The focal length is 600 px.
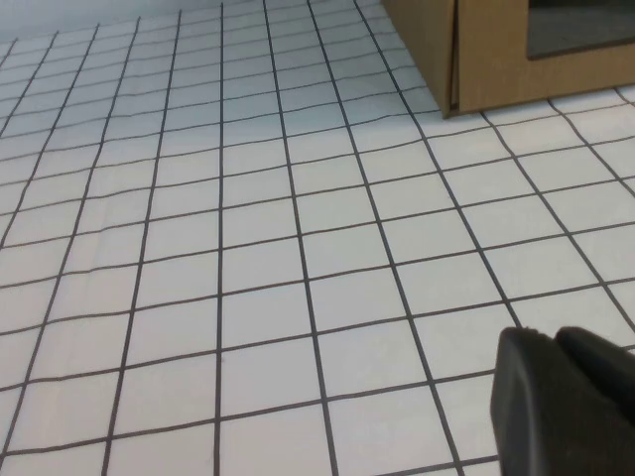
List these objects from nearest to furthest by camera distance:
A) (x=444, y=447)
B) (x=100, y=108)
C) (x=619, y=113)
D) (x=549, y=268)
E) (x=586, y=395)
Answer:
(x=586, y=395) < (x=444, y=447) < (x=549, y=268) < (x=619, y=113) < (x=100, y=108)

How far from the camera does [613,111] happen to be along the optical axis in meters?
0.348

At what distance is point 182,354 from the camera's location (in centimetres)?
25.3

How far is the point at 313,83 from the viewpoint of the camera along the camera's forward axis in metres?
0.432

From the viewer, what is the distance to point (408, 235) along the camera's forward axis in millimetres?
292

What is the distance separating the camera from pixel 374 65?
43.8 cm

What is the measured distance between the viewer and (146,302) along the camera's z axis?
280 millimetres

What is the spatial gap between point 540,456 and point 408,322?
0.179 meters

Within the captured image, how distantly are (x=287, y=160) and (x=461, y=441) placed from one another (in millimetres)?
203

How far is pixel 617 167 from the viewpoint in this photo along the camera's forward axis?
1.019ft

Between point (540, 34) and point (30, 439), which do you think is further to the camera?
point (540, 34)

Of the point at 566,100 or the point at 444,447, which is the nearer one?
the point at 444,447

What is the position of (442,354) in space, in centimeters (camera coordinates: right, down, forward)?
(4.8, 4.4, 23.6)

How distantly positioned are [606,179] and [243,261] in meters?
0.185

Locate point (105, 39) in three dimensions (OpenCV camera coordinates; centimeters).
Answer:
(-19.7, -18.8, 55.9)

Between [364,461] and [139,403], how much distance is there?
0.092m

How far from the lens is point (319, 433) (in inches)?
8.52

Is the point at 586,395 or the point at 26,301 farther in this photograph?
the point at 26,301

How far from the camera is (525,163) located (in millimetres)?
324

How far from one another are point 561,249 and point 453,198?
6.0 cm

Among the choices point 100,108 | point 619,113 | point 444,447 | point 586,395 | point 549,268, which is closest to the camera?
point 586,395

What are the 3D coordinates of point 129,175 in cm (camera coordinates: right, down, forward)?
(-11.6, -4.2, 36.9)

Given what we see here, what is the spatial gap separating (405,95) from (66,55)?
32.5cm
